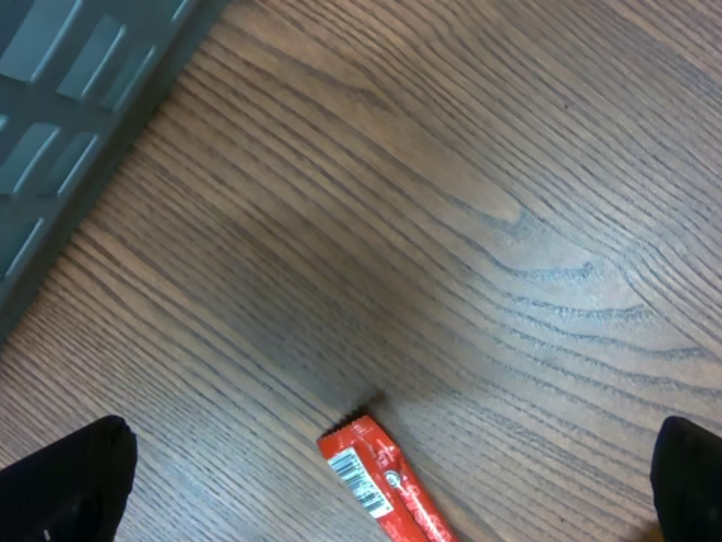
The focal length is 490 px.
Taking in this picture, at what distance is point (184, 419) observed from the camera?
232 millimetres

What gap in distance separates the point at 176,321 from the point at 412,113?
14.2 centimetres

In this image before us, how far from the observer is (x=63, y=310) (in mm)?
234

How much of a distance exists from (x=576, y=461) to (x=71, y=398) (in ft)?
0.779

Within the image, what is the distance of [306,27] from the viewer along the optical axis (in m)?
0.212

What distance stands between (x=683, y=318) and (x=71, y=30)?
0.245 metres

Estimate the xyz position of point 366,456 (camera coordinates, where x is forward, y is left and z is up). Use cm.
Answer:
(21.5, -0.3, -8.2)

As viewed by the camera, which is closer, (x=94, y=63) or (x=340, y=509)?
(x=94, y=63)

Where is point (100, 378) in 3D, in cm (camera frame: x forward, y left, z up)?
(23.5, 12.2, -5.1)

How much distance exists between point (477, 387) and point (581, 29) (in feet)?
0.527

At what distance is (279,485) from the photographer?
231 millimetres

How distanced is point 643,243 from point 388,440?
0.140 m

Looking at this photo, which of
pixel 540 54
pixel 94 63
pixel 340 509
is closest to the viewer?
pixel 94 63

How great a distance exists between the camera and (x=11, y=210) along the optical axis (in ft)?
0.538

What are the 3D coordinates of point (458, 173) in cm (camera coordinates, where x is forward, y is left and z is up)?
(21.0, -4.2, 4.2)

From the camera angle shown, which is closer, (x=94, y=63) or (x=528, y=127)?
(x=94, y=63)

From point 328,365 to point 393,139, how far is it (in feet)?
0.343

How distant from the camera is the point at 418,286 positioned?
0.709 feet

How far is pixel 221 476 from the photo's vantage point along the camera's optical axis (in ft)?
0.765

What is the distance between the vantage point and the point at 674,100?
0.651ft

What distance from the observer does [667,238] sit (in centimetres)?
20.3

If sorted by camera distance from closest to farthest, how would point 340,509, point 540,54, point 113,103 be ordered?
point 113,103 < point 540,54 < point 340,509

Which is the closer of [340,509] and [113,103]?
[113,103]
